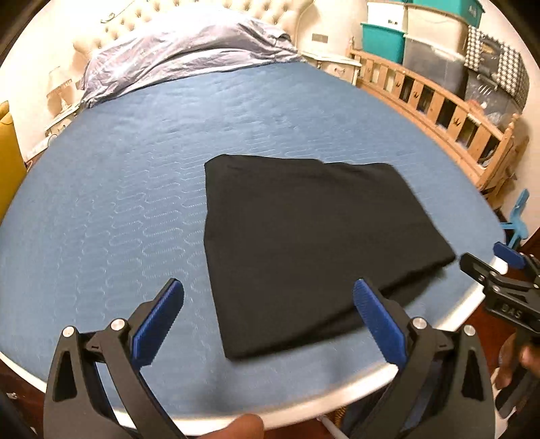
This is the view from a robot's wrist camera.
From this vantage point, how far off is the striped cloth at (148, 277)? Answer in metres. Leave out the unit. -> not in view
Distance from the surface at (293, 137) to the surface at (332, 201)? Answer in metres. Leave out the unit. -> 0.216
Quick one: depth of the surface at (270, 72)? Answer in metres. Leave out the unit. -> 0.899
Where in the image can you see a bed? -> (101, 176)
